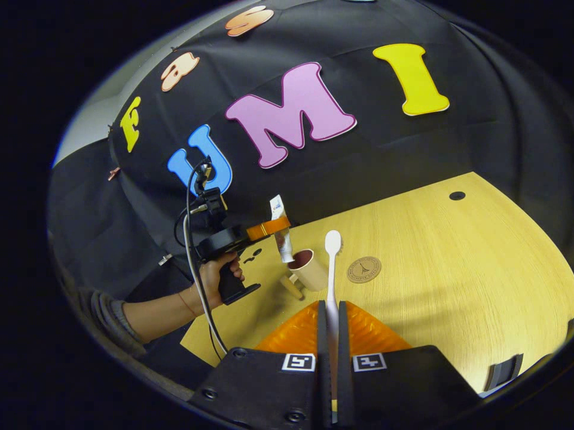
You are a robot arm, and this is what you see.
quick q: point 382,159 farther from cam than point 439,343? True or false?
true
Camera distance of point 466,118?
34.5 centimetres.
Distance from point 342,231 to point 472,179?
My estimate is 53.4 centimetres.
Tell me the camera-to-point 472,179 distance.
Somewhere near 42.1 centimetres.
